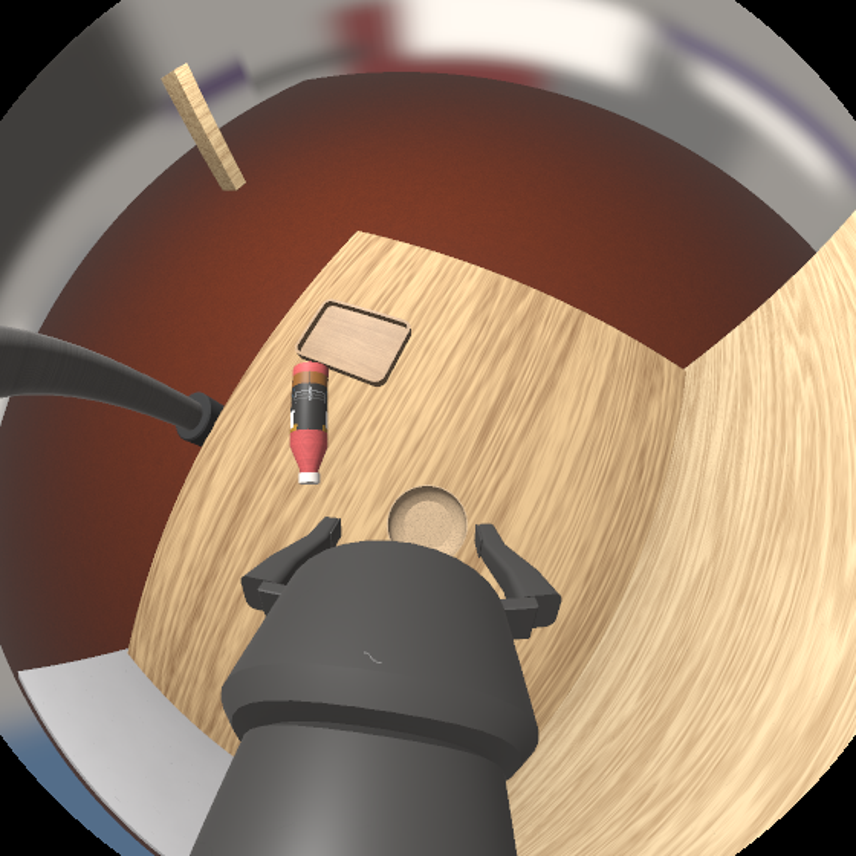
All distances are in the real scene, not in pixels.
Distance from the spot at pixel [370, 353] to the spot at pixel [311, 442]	17.1 centimeters
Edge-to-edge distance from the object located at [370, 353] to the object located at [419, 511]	16.2 centimeters
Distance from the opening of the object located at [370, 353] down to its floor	1.4 centimeters
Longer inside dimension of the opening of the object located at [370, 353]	15.8 centimeters
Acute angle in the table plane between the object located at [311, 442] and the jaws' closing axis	83°
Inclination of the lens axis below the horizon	73°
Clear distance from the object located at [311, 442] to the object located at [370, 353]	0.8 centimeters
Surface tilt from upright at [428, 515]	90°
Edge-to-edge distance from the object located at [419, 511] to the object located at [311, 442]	10.3 centimeters
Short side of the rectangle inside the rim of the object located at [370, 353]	10.4 centimeters
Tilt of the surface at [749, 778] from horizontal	90°
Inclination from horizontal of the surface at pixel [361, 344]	0°
